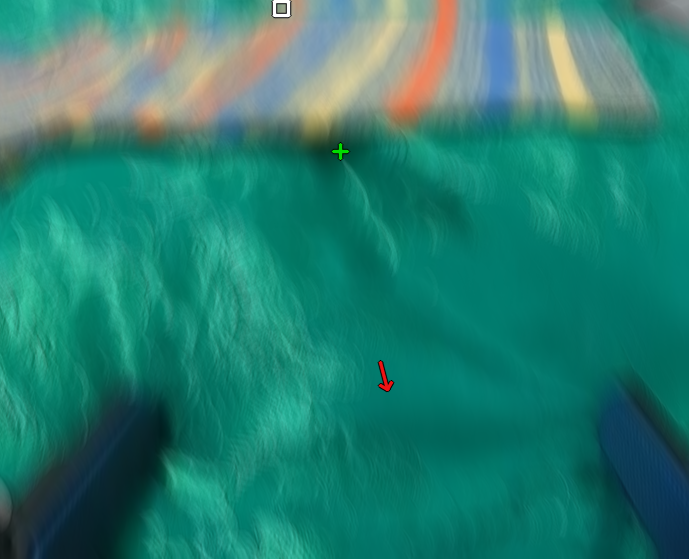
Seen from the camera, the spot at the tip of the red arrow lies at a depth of 0.107 meters.
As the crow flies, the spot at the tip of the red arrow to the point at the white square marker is 0.242 meters.
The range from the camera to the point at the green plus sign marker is 0.173 meters.
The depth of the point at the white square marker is 0.264 meters.
